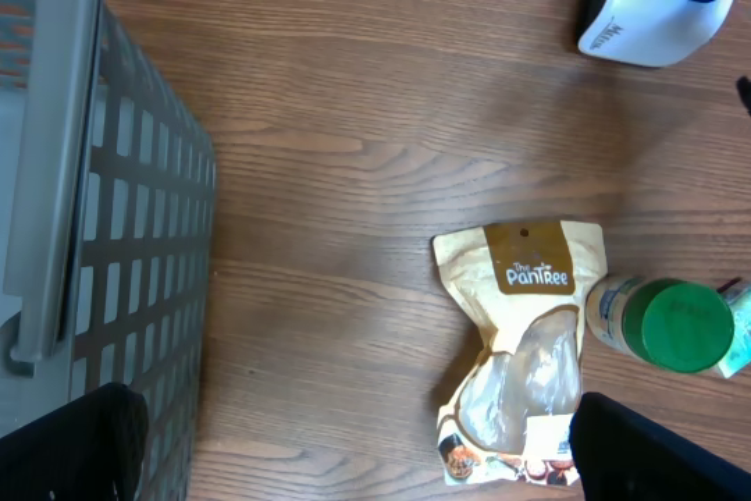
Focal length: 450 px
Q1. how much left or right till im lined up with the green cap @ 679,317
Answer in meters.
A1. 0.232 meters to the right

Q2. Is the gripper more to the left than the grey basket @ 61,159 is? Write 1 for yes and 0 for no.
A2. 0

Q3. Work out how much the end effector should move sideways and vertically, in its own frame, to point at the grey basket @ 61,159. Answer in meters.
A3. 0.084 meters to the left, 0.039 meters up

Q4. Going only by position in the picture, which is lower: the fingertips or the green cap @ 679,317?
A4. the fingertips

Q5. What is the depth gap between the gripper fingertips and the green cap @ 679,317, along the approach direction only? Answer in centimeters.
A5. 19.7 centimeters

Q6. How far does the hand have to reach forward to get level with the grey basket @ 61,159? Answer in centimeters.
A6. 5.7 centimeters

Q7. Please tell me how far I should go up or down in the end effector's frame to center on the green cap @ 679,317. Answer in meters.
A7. 0.111 meters down

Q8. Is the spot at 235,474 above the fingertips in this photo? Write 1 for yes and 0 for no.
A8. 0

